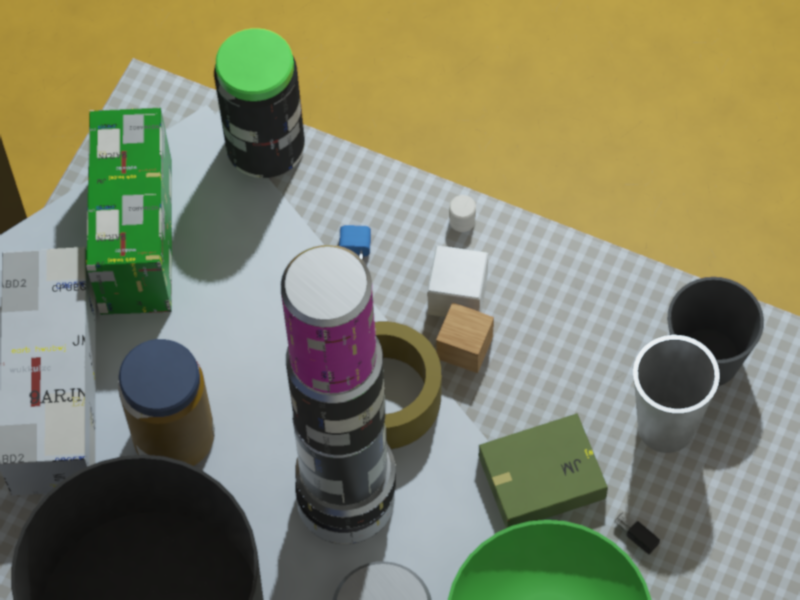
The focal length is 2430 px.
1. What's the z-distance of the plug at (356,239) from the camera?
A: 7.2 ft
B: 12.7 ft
A: 7.2 ft
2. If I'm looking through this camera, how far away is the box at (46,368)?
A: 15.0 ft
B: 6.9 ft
B: 6.9 ft
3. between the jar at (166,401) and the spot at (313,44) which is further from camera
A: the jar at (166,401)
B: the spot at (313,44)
B: the spot at (313,44)
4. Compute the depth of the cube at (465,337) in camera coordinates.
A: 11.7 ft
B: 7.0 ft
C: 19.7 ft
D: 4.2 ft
B: 7.0 ft
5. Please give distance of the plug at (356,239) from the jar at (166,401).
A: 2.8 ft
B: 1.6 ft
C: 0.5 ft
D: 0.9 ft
D: 0.9 ft
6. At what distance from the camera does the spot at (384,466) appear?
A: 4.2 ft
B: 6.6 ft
B: 6.6 ft
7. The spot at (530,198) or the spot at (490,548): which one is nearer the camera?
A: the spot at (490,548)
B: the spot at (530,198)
A: the spot at (490,548)
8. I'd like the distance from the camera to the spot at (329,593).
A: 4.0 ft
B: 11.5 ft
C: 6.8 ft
C: 6.8 ft
